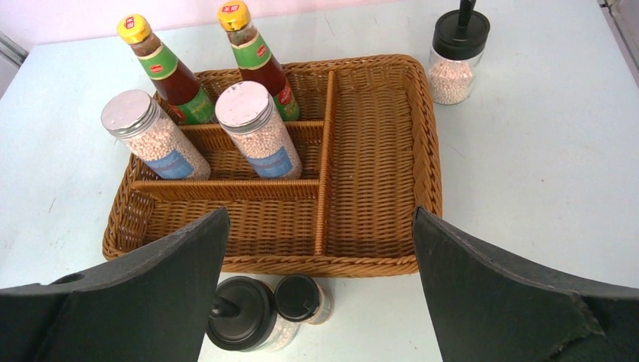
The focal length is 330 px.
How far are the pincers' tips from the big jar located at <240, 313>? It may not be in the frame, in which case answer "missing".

6.9 inches

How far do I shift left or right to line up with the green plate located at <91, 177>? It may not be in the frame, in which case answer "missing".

missing

